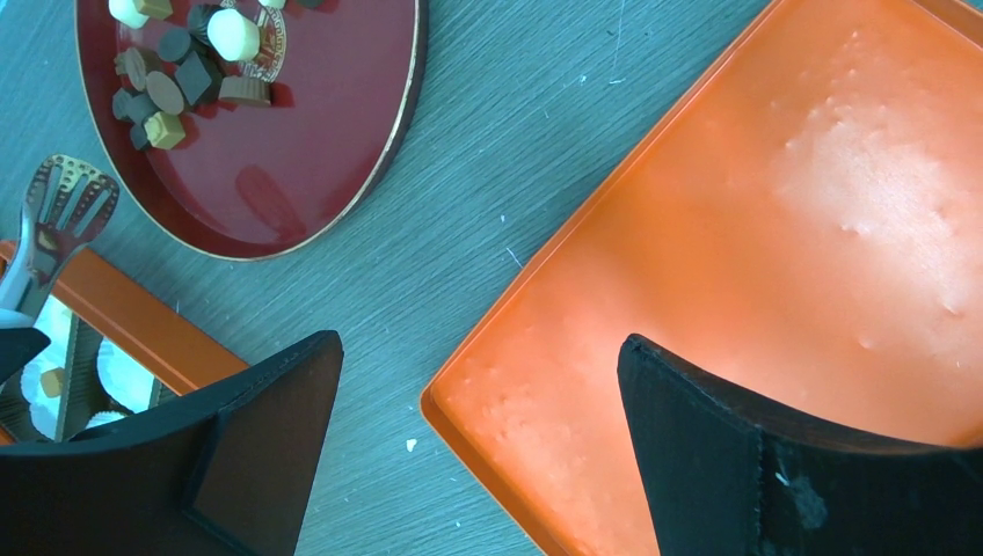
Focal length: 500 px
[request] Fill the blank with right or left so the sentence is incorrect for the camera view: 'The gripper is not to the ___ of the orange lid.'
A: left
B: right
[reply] A
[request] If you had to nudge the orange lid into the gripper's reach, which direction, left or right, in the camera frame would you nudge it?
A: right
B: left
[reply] B
